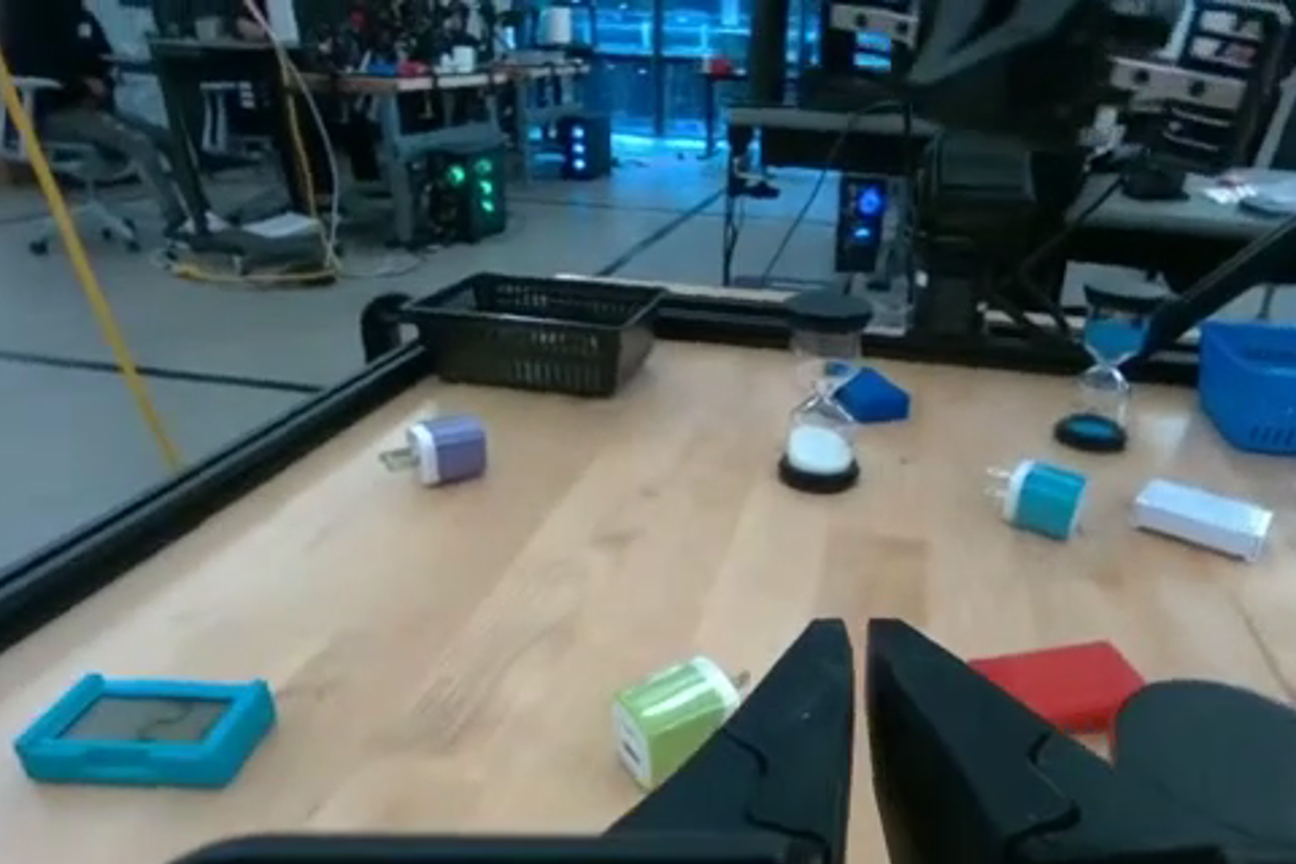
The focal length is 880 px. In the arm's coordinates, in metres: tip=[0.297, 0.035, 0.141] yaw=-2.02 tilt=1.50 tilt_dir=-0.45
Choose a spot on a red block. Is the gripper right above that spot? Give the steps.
Red block: at (1059, 684)
Where the gripper would land: below the picture
Error right in the picture ≈ 0.099 m
Error up in the picture ≈ 0.166 m
Picture right, in the arm's axes = (cos(yaw), sin(yaw)) = (cos(-2.02), sin(-2.02)) = (-0.434, -0.901)
Picture up, in the arm's axes = (-sin(yaw), cos(yaw)) = (0.901, -0.434)
Move = error right * picture right + error up * picture up = 0.099 * (-0.434, -0.901) + 0.166 * (0.901, -0.434) = (0.107, -0.161) m
Target = tip + move = (0.297, 0.035) + (0.107, -0.161) = (0.404, -0.126) m
Length of the move = sqrt(0.107^2 + (-0.161)^2) = 0.193 m
Lined up (within 0.02 m)? 0.193 >= 0.02, so no
